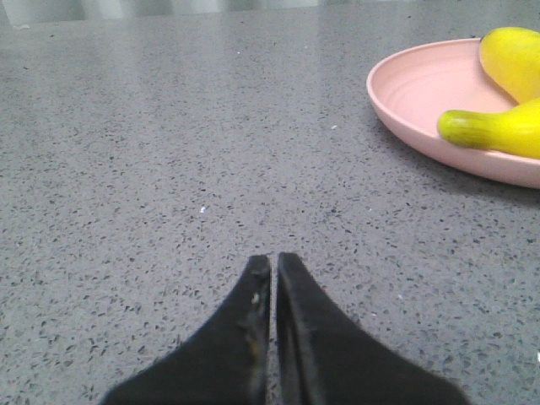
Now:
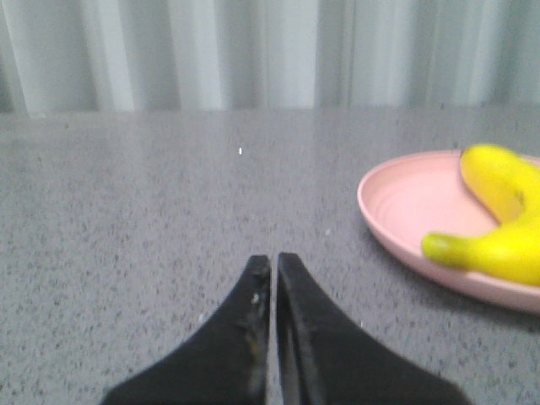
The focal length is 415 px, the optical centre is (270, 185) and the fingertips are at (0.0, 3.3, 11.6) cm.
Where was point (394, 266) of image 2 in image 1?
[405, 154]
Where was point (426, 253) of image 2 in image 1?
[442, 133]
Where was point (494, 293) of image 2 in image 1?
[514, 173]
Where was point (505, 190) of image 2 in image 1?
[527, 71]
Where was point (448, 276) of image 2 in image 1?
[464, 159]
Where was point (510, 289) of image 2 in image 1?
[533, 166]
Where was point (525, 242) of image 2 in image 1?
out of view
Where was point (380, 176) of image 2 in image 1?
[391, 66]
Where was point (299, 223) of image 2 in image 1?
[304, 119]
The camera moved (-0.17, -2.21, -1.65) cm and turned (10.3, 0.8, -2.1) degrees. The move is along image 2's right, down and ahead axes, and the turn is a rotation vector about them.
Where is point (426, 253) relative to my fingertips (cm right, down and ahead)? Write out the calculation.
Match in image 1: (442, 133)
Lens distortion: small
With the camera's turn undone = (442, 133) rotated by (-10.3, -0.8, 2.1) degrees = (435, 214)
Shift in y = 214 - 253 = -39 px
Pixels from centre = 214 - 185 = 29 px
Depth = (focal length * move down - pixels from centre * move ahead) / shift = (415 * (-2.21) - 29 * (-1.65)) / (-39) = (-917.15 - (-47.85)) / (-39) = -869.3 / (-39) = 22.3 cm
Right of the camera = (x - centre x) * depth / focal length = (426 - 270) * 22.3 / 415 = 8.4 cm
Down from the camera = (y - centre y) * depth / focal length = (253 - 185) * 22.3 / 415 = 3.7 cm
From the fingertips = (right, down, depth) - fingertips = (8.4, 3.7, 22.3) - (0.0, 3.3, 11.6) = (8.4, 0.4, 10.7) cm
Between the fingers? no
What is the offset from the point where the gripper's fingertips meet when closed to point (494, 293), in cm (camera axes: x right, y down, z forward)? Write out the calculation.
Match in image 1: (514, 173)
Lens distortion: small
With the camera's turn undone = (514, 173) rotated by (-10.3, -0.8, 2.1) degrees = (508, 257)
Shift in y = 257 - 293 = -36 px
Pixels from centre = 257 - 185 = 72 px
Depth = (focal length * move down - pixels from centre * move ahead) / shift = (415 * (-2.21) - 72 * (-1.65)) / (-36) = (-917.15 - (-118.8)) / (-36) = -798.35 / (-36) = 22.2 cm
Right of the camera = (x - centre x) * depth / focal length = (494 - 270) * 22.2 / 415 = 12.0 cm
Down from the camera = (y - centre y) * depth / focal length = (293 - 185) * 22.2 / 415 = 5.8 cm
From the fingertips = (right, down, depth) - fingertips = (12.0, 5.8, 22.2) - (0.0, 3.3, 11.6) = (12.0, 2.5, 10.6) cm
Between the fingers? no
